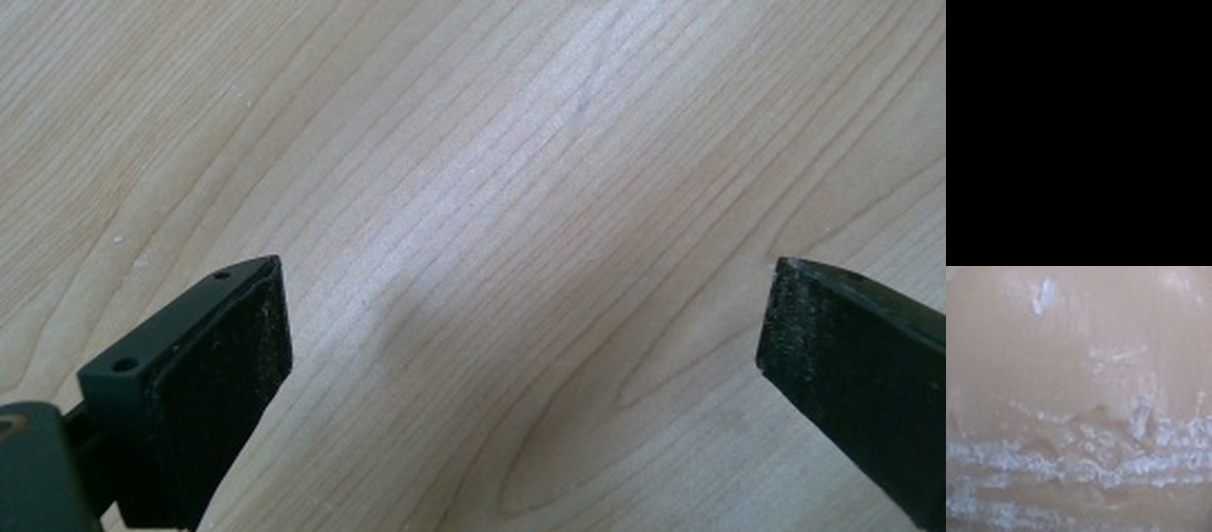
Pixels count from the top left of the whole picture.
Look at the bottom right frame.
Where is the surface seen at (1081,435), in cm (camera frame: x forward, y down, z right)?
(7.0, 0.5, 0.0)

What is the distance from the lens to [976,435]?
70 millimetres

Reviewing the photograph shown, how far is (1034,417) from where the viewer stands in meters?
0.070

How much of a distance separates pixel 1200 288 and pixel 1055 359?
2.2 centimetres

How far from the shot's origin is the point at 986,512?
7.1cm

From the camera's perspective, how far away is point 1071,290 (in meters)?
0.072

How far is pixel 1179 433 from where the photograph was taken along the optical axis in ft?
0.242

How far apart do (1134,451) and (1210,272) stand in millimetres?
27

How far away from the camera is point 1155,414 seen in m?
0.073

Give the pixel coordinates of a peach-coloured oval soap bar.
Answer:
[1068, 372]

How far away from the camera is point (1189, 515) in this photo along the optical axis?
76 mm

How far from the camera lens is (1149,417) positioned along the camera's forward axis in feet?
0.237

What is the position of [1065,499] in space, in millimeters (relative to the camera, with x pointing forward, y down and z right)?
(71, 13, -2)
